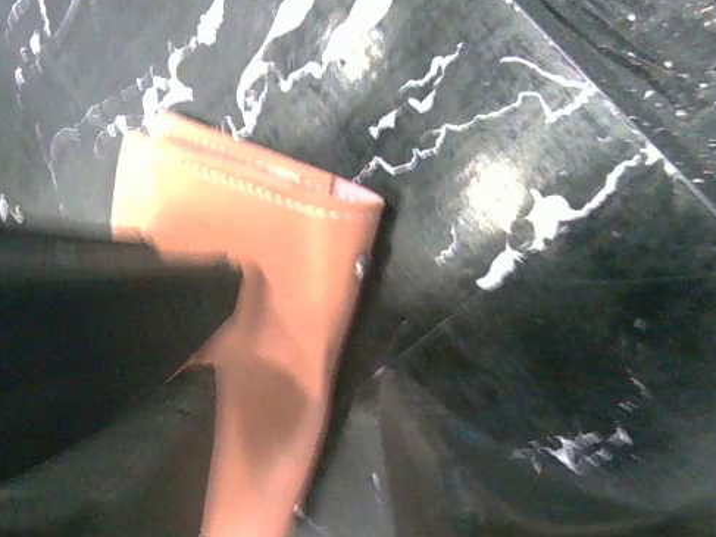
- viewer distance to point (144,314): 11.7 cm
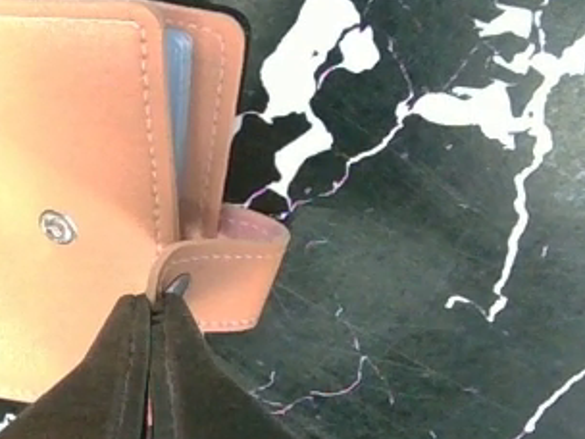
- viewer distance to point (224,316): 17.0 cm
